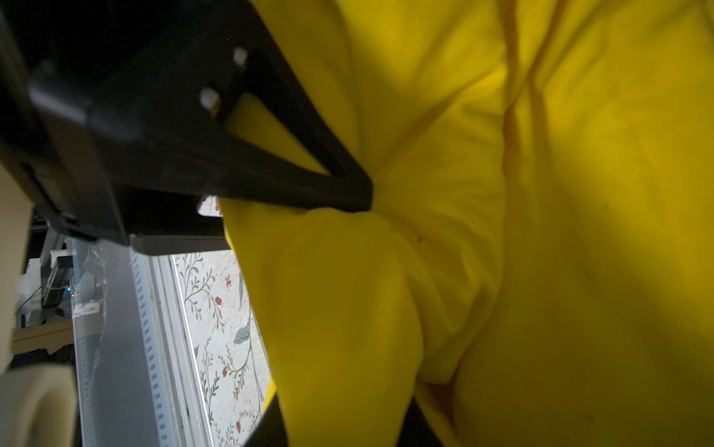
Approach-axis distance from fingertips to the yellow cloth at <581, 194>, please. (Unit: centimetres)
1.5 cm
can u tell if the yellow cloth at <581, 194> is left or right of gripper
Right
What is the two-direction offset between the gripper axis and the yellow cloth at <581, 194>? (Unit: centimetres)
Right by 7.7 cm, then up by 5.8 cm
